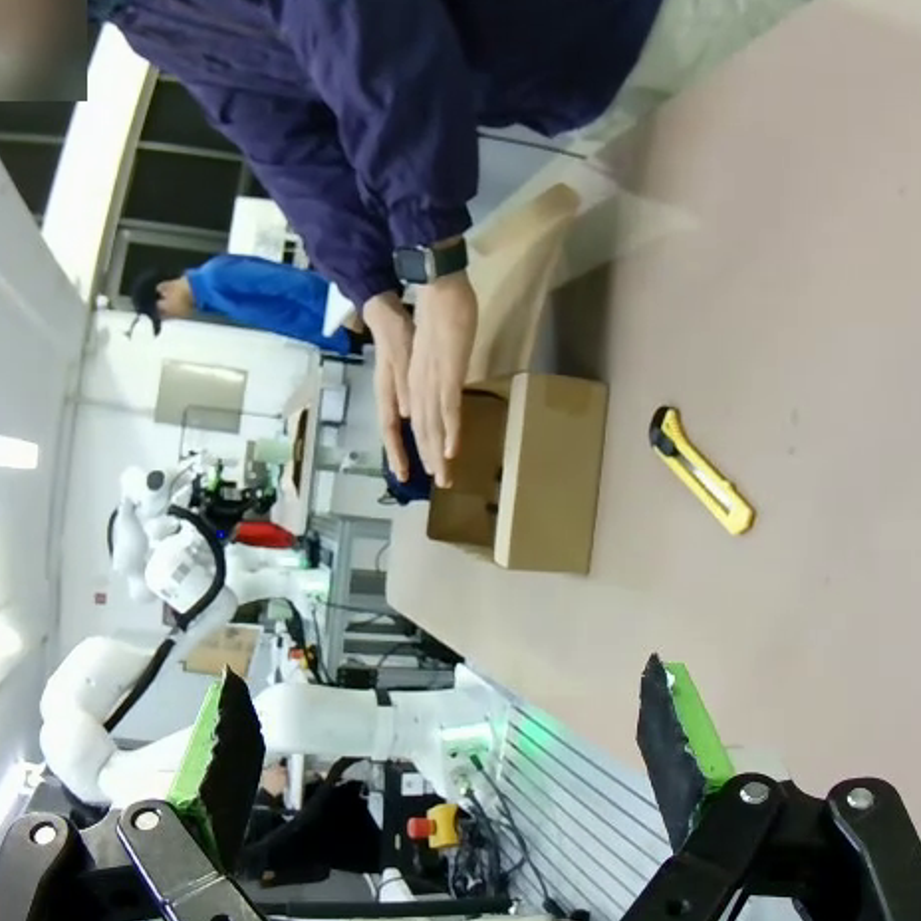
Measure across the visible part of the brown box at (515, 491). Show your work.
Real size ≈ 17.4 cm
Edges: (505, 566), (531, 373)
Size in pixels = √((531 − 505)² + (566 − 373)²) = 195 px
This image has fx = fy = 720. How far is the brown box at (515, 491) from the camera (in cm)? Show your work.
Distance from the camera = focal length × real size ÷ size in pixels = 720 × 17.4 ÷ 195 = 64.2 cm
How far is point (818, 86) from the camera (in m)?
0.41
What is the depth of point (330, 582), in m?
2.42
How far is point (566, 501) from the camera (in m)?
0.66
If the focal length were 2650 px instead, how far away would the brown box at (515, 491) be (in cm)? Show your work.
Distance from the camera = focal length × real size ÷ size in pixels = 2650 × 17.4 ÷ 195 = 236.5 cm
